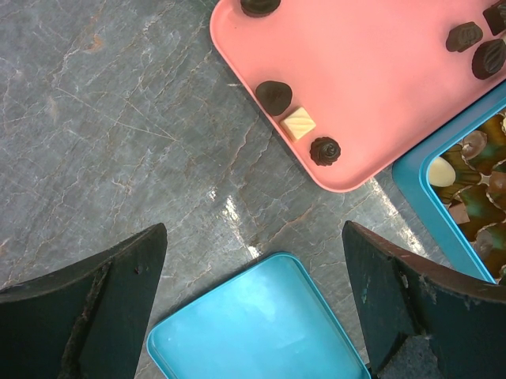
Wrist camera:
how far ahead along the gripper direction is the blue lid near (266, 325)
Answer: 0.7 in.
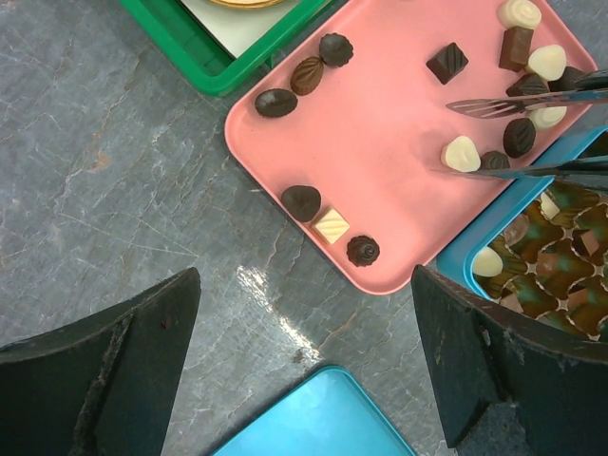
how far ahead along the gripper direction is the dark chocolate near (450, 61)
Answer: 9.7 in.
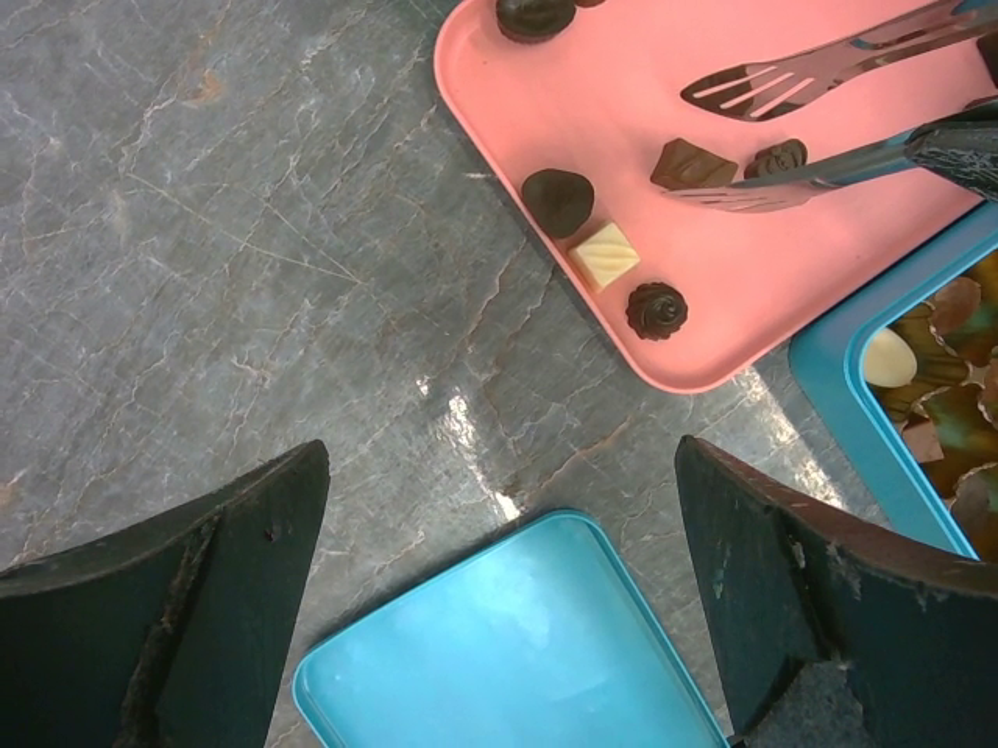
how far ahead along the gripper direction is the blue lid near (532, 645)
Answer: 0.6 in.
